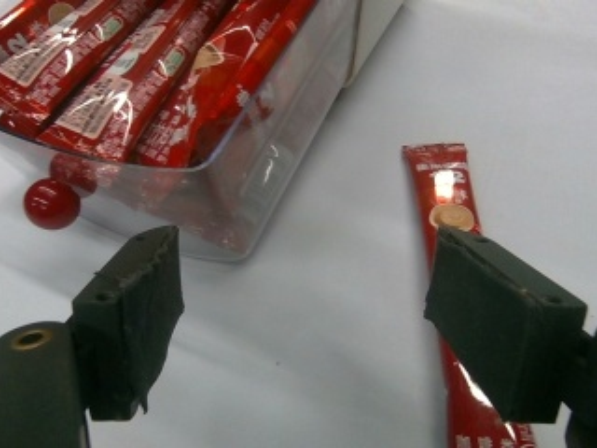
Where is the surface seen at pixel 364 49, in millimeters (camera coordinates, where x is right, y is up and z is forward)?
(32, 84, 198)

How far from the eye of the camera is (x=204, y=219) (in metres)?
0.124

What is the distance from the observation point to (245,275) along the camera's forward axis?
151 mm

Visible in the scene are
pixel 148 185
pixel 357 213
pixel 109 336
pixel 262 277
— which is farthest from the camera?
pixel 357 213

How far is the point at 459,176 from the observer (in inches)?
6.71

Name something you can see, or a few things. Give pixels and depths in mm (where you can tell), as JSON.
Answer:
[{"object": "clear drawer", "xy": [247, 200]}, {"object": "red knob", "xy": [51, 202], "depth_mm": 124}]

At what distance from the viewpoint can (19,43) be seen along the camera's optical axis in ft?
0.479

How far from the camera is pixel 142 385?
0.069 metres

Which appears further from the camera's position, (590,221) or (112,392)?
(590,221)

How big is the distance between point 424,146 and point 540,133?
0.063 m

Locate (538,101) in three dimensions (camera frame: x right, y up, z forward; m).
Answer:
(0.125, 0.064, 0.221)

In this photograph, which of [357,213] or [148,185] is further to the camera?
[357,213]

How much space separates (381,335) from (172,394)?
0.232ft

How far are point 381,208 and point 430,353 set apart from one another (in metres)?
0.062

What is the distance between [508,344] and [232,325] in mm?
90

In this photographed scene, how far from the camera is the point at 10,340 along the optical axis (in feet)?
0.194

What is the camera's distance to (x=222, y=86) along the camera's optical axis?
0.124 m

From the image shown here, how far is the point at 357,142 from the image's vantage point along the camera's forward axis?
0.649ft
